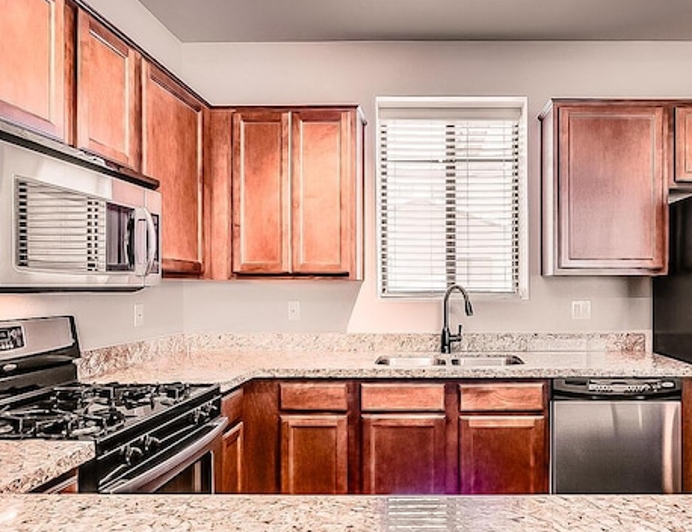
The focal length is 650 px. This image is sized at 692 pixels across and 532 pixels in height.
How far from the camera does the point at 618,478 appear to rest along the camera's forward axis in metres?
2.87

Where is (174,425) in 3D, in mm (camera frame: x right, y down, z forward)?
(-542, 505, 2044)

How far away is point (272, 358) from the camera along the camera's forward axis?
11.3 ft

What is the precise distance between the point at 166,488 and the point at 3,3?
143 centimetres

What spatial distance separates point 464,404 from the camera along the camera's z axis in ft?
9.72

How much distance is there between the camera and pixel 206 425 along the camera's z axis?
2.33 m

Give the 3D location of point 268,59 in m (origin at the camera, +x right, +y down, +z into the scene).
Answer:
(-0.45, -1.19, 3.86)

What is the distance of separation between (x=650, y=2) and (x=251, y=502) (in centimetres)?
321

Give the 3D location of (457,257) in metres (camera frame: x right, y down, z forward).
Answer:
(0.65, -0.05, 3.80)

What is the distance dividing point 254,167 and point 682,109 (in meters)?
2.19

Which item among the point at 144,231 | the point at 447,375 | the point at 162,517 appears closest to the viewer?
the point at 162,517

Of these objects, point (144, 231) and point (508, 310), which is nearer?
point (144, 231)

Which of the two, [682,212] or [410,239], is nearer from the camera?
[682,212]

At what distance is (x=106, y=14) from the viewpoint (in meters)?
3.03

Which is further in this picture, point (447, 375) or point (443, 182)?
point (443, 182)

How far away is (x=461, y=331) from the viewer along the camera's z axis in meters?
3.71

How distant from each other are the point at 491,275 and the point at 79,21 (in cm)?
250

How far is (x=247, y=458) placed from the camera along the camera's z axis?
294 cm

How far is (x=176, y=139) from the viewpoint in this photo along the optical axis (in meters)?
3.05

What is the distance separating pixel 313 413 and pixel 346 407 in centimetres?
16

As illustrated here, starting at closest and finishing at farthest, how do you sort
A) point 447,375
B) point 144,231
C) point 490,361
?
point 144,231 → point 447,375 → point 490,361

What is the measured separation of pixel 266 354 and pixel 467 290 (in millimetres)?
1215

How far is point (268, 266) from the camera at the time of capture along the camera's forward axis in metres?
3.38
